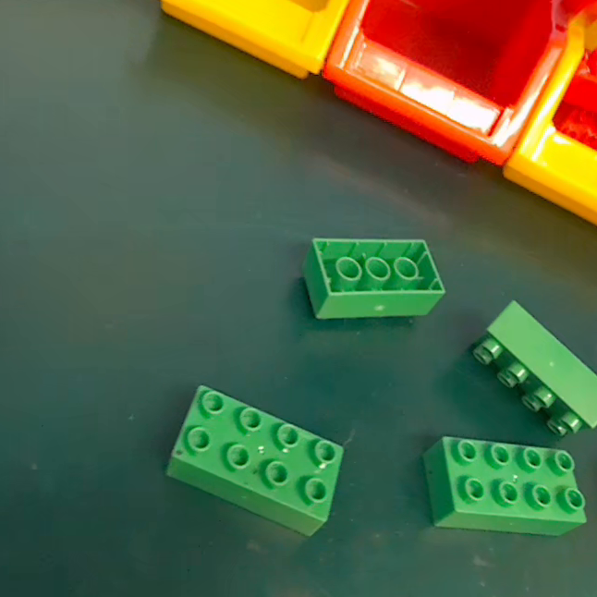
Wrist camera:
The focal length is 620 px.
Q1. If the image were cropped to keep only x < width / 2, would the green lego at column 500, row 487 be cut out?
A1. Yes.

Q2. From the camera's spot, on which side of the green brick at column 241, row 456 should I tell someone to look for the green lego at column 500, row 487, right or left?
A2. Right.

